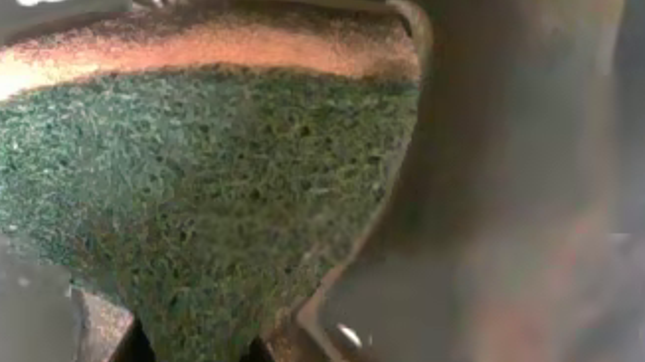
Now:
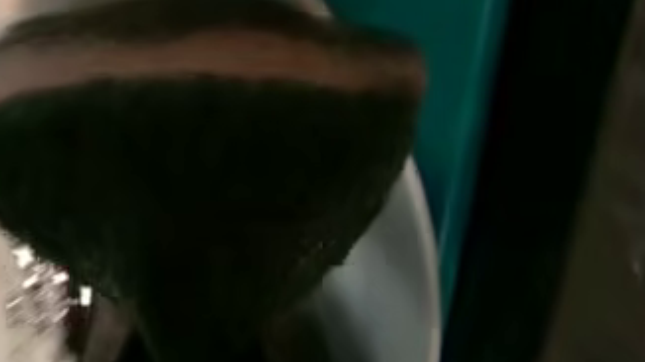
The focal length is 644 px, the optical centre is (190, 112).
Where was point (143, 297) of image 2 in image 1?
moved
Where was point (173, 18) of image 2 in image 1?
moved
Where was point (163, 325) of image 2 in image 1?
moved
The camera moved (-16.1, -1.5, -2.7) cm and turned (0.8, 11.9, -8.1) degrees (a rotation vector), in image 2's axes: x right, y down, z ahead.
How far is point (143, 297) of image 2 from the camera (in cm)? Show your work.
In image 1: it moved, so can't triangulate
Depth ≈ 7.7 cm
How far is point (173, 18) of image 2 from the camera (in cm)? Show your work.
In image 1: it moved, so can't triangulate
Depth ≈ 8.2 cm
